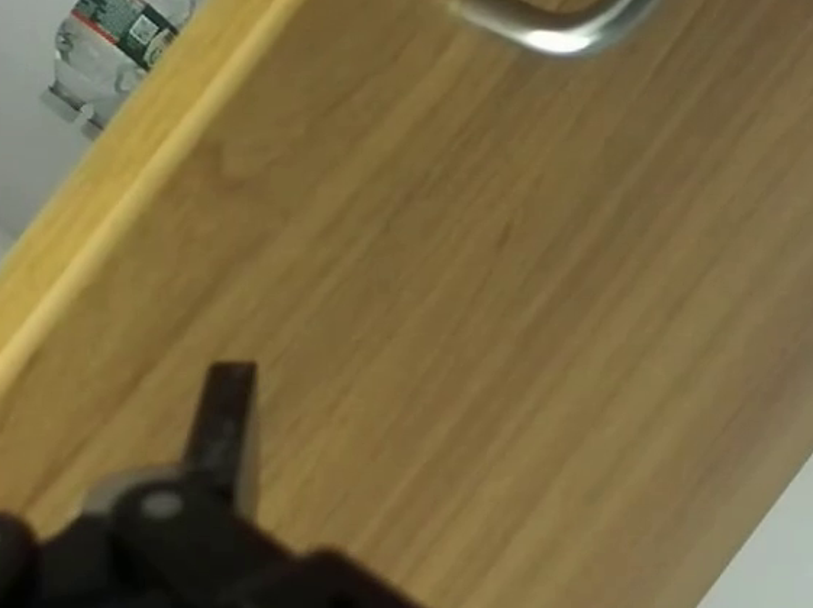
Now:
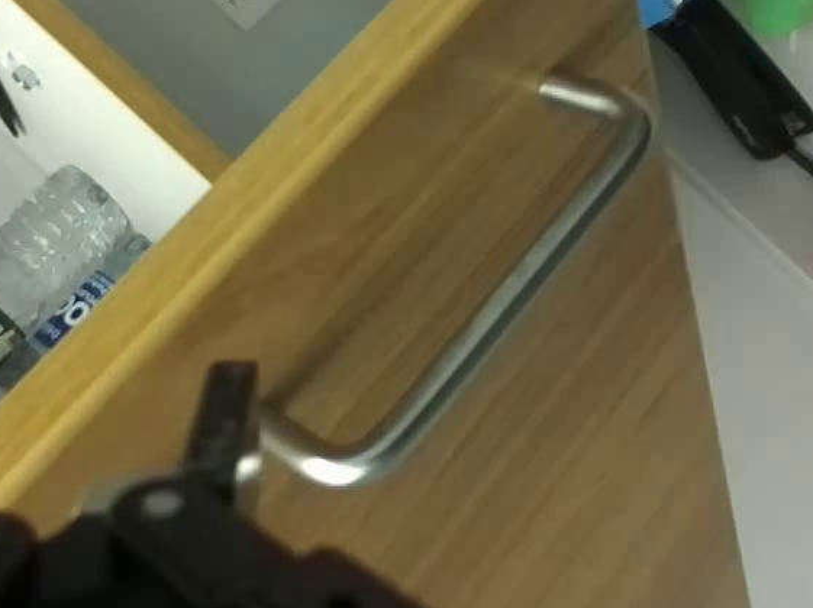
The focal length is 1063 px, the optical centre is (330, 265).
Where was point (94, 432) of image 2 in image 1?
[314, 10]
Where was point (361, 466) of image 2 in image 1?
[592, 35]
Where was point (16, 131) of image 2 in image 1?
out of view
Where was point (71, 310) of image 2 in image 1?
hidden
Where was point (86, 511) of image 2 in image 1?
on the gripper
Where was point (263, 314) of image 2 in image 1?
out of view
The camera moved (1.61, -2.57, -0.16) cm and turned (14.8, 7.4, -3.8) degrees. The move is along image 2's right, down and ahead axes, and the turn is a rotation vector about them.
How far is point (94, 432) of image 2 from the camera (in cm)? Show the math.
In image 1: (314, 10)
Lens distortion: small
Without the rotation = (314, 10) rotated by (-14.8, -7.4, 3.8) degrees = (185, 283)
Parallax in y = 283 - 432 = -149 px
Pixels from centre = 283 - 265 = 18 px
Depth = (focal length * move down - pixels from centre * move ahead) / parallax = (1063 * (-2.57) - 18 * (-0.16)) / (-149) = (-2731.91 - (-2.88)) / (-149) = -2729.03 / (-149) = 18.3 cm
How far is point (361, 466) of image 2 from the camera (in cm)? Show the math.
In image 1: (592, 35)
Lens distortion: small
Without the rotation = (592, 35) rotated by (-14.8, -7.4, 3.8) degrees = (451, 328)
Parallax in y = 328 - 466 = -138 px
Pixels from centre = 328 - 265 = 63 px
Depth = (focal length * move down - pixels from centre * move ahead) / parallax = (1063 * (-2.57) - 63 * (-0.16)) / (-138) = (-2731.91 - (-10.08)) / (-138) = -2721.83 / (-138) = 19.7 cm
